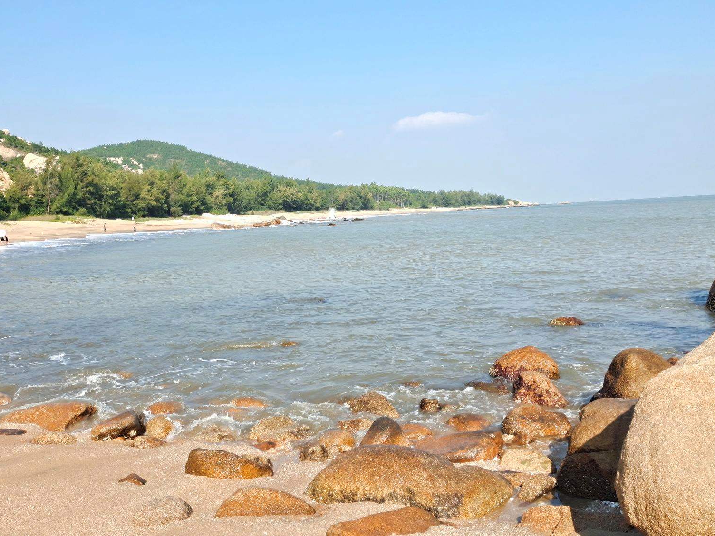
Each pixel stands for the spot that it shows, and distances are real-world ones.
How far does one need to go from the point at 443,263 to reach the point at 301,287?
38.2 ft

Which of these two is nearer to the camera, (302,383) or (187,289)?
(302,383)

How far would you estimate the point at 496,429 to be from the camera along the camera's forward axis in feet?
29.5

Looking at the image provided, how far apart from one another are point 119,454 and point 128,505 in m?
2.00

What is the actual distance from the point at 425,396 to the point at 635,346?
20.6ft

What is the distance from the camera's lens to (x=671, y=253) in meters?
34.4

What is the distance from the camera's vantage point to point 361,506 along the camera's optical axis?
19.8 feet

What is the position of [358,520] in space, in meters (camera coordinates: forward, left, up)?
(5.59, -0.01, -2.49)

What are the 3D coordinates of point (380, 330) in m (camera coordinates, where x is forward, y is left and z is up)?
(16.19, -0.66, -1.80)

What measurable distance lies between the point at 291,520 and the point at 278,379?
6261 mm

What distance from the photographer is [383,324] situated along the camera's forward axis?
17.1m

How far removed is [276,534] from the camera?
17.7 ft

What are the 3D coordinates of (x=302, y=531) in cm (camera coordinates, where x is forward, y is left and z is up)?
(549, 53, -255)

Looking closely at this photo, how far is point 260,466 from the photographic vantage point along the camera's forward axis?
7.20 m

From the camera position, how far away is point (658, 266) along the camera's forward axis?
28246 millimetres

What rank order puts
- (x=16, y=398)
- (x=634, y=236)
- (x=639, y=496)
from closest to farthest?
(x=639, y=496) < (x=16, y=398) < (x=634, y=236)

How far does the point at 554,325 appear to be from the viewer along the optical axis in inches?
633

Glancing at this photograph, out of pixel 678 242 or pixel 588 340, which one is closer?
pixel 588 340

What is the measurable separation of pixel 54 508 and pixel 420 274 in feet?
78.8

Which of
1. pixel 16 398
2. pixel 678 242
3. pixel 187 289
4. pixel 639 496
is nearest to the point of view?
pixel 639 496

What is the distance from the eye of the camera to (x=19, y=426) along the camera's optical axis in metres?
9.15

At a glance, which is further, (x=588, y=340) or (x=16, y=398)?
(x=588, y=340)

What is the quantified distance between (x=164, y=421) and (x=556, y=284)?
18785 millimetres
